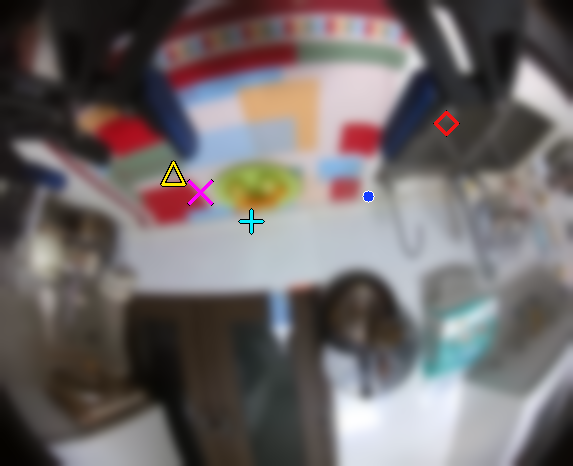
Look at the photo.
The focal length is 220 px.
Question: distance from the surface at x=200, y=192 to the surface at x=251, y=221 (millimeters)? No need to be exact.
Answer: 186

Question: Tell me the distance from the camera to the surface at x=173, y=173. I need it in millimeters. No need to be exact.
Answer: 465

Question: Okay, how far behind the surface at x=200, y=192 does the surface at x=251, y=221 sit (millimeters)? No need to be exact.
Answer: 113

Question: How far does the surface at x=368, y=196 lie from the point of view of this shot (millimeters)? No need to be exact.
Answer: 661

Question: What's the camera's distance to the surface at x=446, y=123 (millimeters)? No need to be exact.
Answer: 399

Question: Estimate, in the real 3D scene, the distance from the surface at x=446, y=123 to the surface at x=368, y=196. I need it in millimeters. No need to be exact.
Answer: 336

